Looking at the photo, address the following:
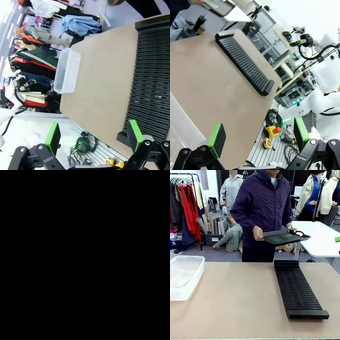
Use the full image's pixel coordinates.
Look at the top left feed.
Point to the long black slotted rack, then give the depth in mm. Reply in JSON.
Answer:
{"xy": [154, 81], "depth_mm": 389}

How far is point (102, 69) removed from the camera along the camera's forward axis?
684 millimetres

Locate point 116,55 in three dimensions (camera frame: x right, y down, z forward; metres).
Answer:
(0.155, -0.146, 0.606)

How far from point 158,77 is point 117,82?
0.724 feet

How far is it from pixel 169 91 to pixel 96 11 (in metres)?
2.670

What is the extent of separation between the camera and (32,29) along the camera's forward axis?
276.0 centimetres

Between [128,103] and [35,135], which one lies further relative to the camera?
[35,135]

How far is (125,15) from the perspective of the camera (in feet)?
5.576

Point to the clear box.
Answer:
(67,70)

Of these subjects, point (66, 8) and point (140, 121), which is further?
point (66, 8)

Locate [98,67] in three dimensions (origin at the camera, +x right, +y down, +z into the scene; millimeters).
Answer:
(77, -100, 721)

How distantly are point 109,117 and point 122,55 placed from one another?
0.978 feet

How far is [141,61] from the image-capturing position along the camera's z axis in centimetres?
45.0

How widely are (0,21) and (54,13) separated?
3280mm

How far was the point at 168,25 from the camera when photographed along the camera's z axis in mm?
357

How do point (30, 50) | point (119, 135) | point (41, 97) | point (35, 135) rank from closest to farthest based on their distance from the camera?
point (119, 135)
point (35, 135)
point (30, 50)
point (41, 97)

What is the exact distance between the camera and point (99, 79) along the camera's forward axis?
69.4 centimetres

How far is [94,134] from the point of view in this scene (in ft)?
2.132

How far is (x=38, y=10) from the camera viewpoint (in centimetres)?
197.3
